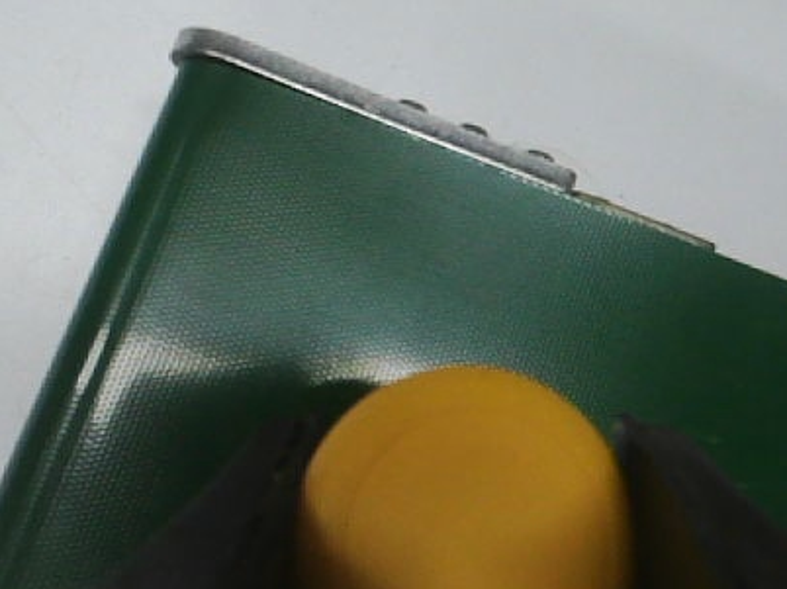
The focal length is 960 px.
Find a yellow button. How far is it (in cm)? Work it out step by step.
Location: (462, 535)
Edge pixels: (298, 557), (629, 557)
Apparent span = 629 - 298 = 331 px
Physical span ≈ 3.7 cm
Depth = focal length · physical span / apparent span = 960 · 3.7 / 331 = 10.7 cm
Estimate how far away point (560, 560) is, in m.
0.10
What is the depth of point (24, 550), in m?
0.16
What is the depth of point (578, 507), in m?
0.10
